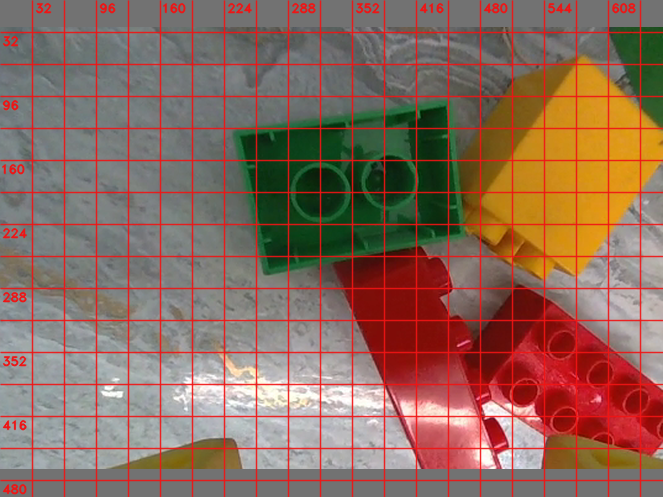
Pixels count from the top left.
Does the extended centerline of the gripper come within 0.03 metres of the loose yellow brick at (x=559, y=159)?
no

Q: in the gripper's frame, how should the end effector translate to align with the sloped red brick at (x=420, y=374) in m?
right 0.007 and up 0.003

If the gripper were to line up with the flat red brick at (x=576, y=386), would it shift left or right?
right

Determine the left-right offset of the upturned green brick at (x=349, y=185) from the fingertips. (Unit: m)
left 0.009

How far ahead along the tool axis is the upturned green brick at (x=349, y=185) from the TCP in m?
0.039

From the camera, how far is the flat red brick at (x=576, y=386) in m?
0.137

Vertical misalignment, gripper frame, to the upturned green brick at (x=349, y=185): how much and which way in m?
up 0.044

